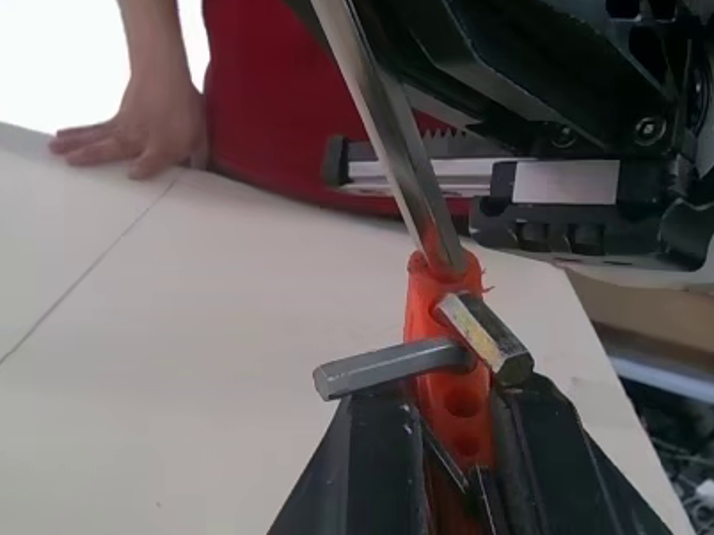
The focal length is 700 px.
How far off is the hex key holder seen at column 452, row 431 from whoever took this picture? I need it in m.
0.083 m
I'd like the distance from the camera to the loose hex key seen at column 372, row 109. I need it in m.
0.077 m
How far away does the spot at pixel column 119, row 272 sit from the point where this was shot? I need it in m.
0.476 m
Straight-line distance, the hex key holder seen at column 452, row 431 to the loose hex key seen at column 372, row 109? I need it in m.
0.038 m
